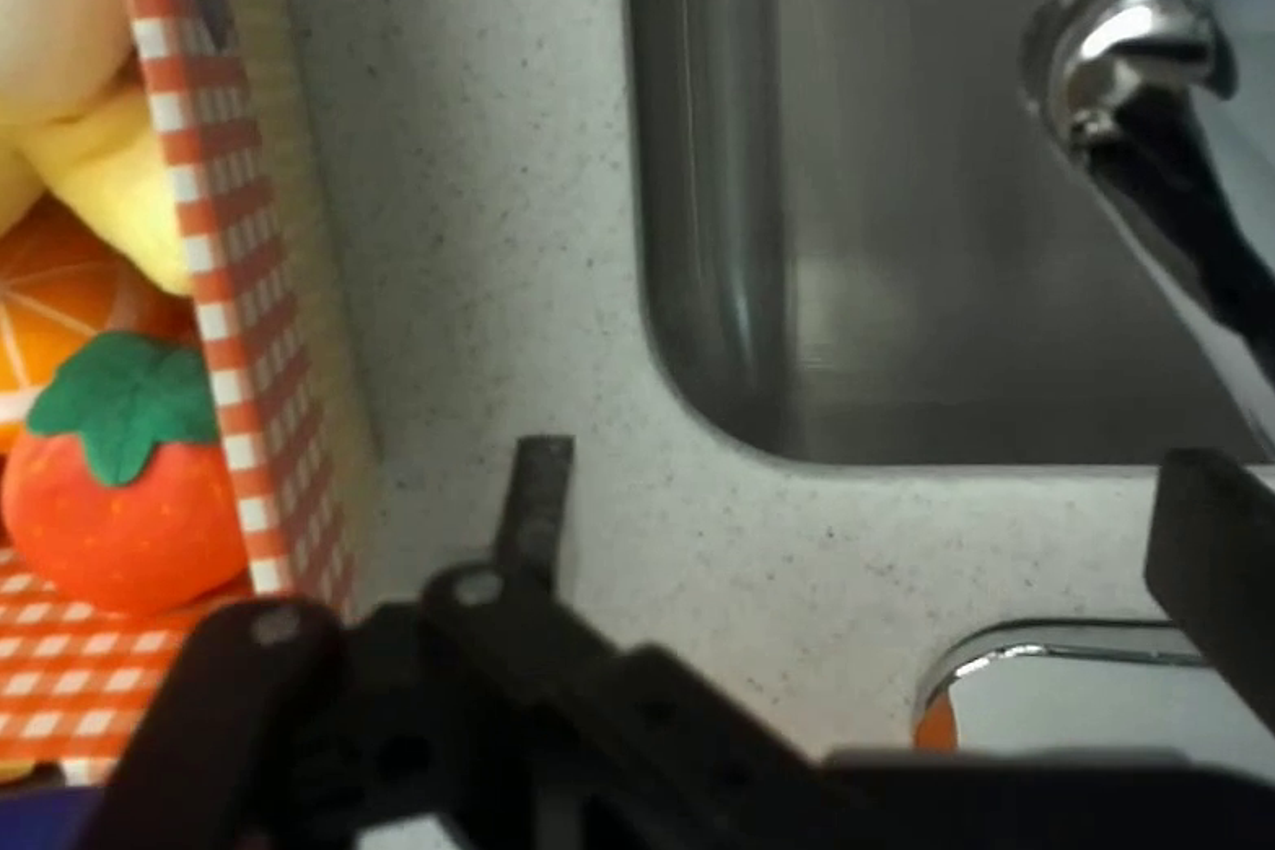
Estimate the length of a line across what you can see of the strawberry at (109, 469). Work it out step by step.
True size ≈ 5.2 cm
Edge pixels: (83, 346), (141, 613)
Size in the image = √((141 − 83)² + (613 − 346)²) = 273 px
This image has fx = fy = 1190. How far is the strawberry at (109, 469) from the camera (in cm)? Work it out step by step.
Depth = focal length × true size ÷ size in the image = 1190 × 5.2 ÷ 273 = 22.7 cm
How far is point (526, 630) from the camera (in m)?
0.111
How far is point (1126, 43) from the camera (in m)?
0.105
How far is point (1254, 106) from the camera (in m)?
0.105
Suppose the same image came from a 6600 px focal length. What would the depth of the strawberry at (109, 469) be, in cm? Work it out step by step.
Depth = focal length × true size ÷ size in the image = 6600 × 5.2 ÷ 273 = 125.7 cm
